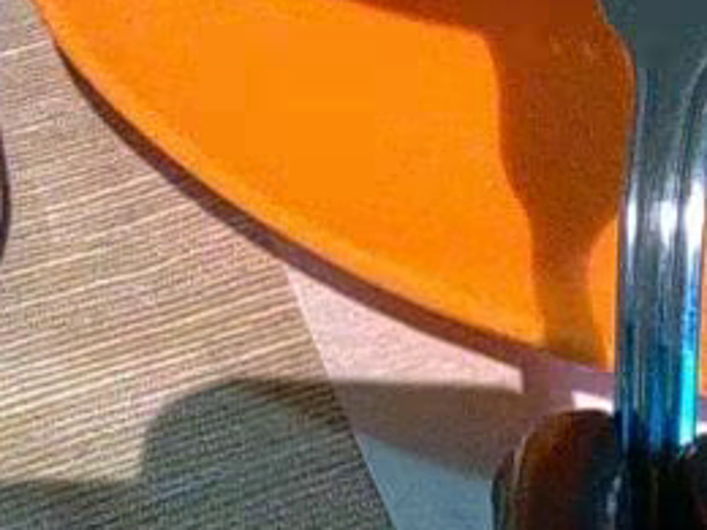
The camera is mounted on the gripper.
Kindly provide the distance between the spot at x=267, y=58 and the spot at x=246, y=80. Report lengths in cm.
0.6 centimeters.

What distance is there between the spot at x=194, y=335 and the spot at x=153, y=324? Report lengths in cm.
0.6 centimeters.

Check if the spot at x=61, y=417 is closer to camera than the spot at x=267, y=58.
Yes.

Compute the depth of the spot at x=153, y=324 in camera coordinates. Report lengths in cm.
15.4 centimeters.

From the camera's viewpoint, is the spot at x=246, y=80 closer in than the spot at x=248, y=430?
No.

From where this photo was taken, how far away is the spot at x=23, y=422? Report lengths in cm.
14.7 centimeters.

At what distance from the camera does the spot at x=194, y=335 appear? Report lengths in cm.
15.3 centimeters.

